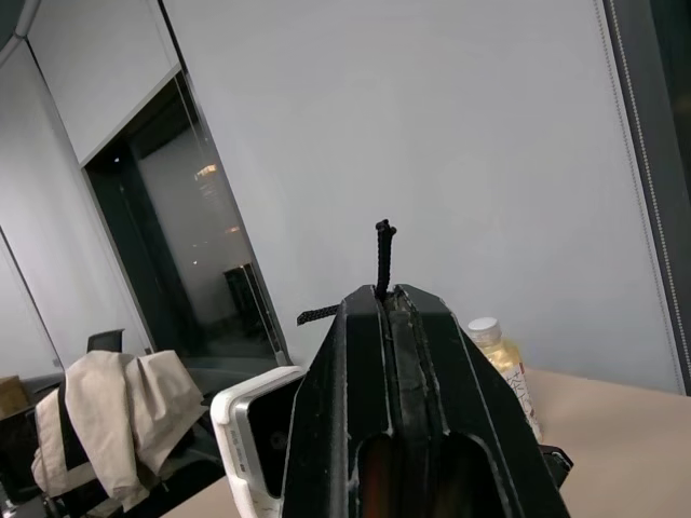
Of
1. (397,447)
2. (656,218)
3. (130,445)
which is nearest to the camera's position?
(397,447)

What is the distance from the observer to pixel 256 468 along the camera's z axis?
160 mm

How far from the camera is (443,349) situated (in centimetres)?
6.8

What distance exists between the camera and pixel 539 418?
540 mm

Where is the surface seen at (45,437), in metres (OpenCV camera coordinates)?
(-0.830, 0.506, 1.192)

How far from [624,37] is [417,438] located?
0.72 m

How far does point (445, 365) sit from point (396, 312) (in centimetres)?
1.7

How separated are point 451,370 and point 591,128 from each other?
0.71 m

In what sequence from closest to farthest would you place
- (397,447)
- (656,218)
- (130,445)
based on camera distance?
(397,447)
(656,218)
(130,445)

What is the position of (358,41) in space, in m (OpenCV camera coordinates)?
(0.040, -0.445, 0.865)

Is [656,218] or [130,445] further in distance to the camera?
[130,445]

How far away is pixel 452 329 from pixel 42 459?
150.5 cm

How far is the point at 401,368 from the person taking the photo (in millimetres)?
68

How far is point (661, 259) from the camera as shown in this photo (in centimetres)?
63.0

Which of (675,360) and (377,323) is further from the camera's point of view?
(675,360)

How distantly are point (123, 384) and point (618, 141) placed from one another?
1.32m

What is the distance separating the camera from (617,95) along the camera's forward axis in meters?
0.60

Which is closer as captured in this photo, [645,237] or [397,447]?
[397,447]

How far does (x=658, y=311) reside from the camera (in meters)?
0.66

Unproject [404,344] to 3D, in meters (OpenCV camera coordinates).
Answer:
(0.011, 0.015, 0.073)

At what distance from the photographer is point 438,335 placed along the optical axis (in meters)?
0.07

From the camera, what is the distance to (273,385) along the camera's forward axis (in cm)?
17.3

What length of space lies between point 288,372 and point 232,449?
0.124 ft
